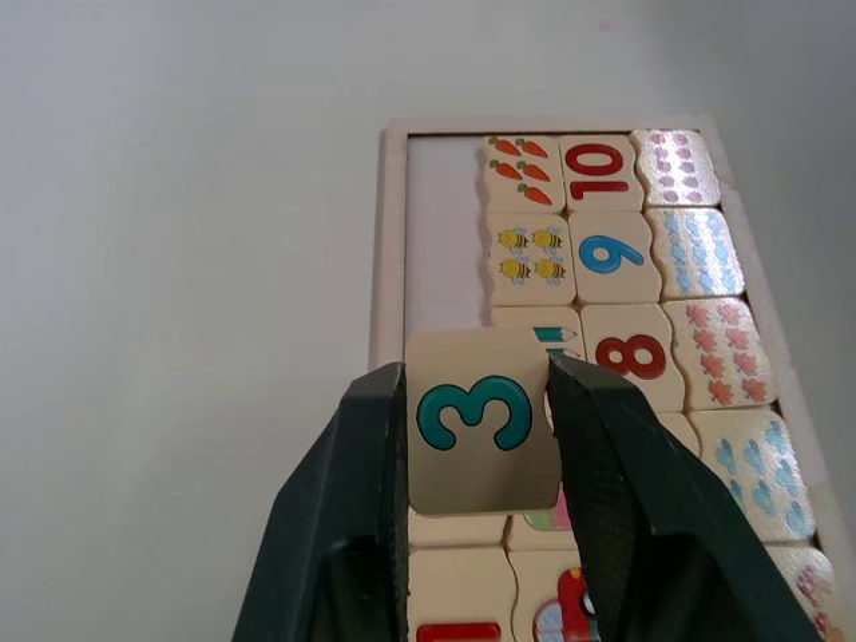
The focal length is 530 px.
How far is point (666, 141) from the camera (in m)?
0.199
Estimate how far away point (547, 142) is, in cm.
19.9
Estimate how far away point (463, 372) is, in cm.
9.6
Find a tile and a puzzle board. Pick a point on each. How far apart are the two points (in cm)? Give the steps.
Tile: pixel (717, 348), depth ~ 16.2 cm
Puzzle board: pixel (644, 253), depth ~ 17.7 cm
Offset in the image plane ~ 3.6 cm
Depth offset = 17.7 - 16.2 = 1.5 cm
Distance = sqrt(offset in the image plane**2 + depth offset**2) = sqrt(3.6**2 + 1.5**2) = 3.9 cm
